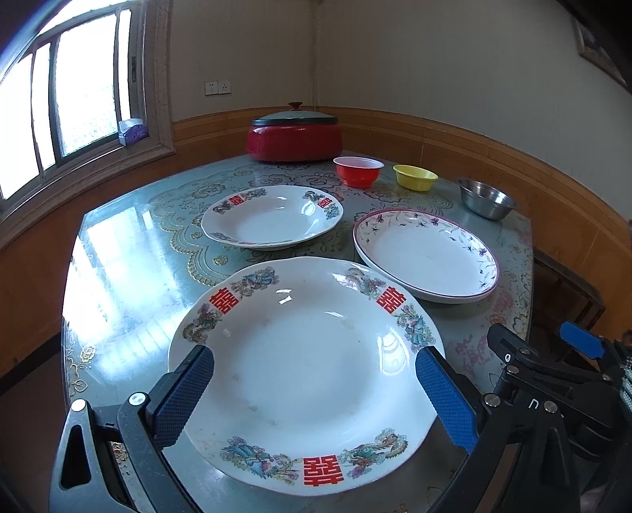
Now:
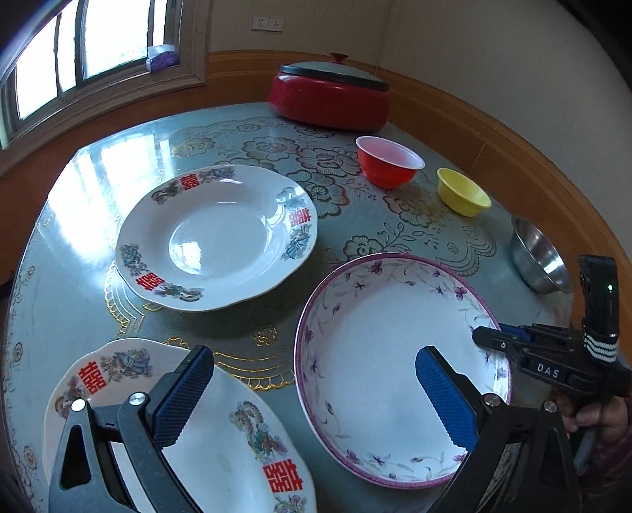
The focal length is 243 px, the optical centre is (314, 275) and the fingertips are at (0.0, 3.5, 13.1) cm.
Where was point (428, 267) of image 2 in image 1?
[409, 213]
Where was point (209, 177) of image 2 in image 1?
[249, 196]
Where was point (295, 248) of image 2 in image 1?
[332, 213]
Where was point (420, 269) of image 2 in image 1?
[405, 215]
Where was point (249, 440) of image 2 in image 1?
[360, 290]
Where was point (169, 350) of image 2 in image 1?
[289, 261]
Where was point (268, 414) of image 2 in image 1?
[366, 269]
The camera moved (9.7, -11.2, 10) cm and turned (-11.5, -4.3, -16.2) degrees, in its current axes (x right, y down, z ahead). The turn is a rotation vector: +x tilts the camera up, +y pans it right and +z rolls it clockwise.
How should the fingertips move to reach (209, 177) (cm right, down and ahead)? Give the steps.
Same point in image 1: (249, 196)
Lens distortion: too large to triangulate
Depth ≈ 25.7 cm
Right of the camera ≈ -12.7 cm
Down from the camera ≈ -11.8 cm
Offset = (right, down, depth) - fingertips = (-12.7, -11.8, 25.7) - (0.0, 3.5, 13.1) = (-12.7, -15.3, 12.6) cm
Is that point where the fingertips would close? no
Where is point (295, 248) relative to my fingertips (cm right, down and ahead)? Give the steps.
Same point in image 1: (332, 213)
Lens distortion: small
Corrected for the turn = (332, 213) rotated by (11.5, 4.3, 16.2) degrees = (378, 168)
Disparity in x = 378 - 295 = 83 px
Pixels from centre = 378 - 314 = 64 px
Depth = (focal length * move right - pixels from centre * move ahead) / disparity = (243 * 9.7 - 64 * 10) / 83 = (2357.1 - 640) / 83 = 1717.1 / 83 = 20.7 cm
Right of the camera = (x - centre x) * depth / focal length = (295 - 314) * 20.7 / 243 = -1.6 cm
Down from the camera = (y - centre y) * depth / focal length = (248 - 275) * 20.7 / 243 = -2.3 cm
Offset = (right, down, depth) - fingertips = (-1.6, -2.3, 20.7) - (0.0, 3.5, 13.1) = (-1.6, -5.8, 7.6) cm
Is that point where the fingertips would close? no
